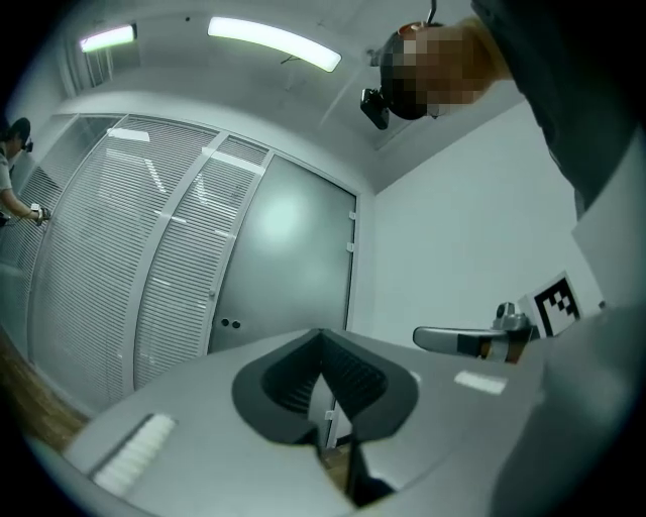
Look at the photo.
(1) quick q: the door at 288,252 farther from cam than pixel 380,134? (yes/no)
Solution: no
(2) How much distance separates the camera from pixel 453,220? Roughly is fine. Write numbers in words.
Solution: seventy-seven centimetres
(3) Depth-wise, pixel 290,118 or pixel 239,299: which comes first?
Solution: pixel 239,299
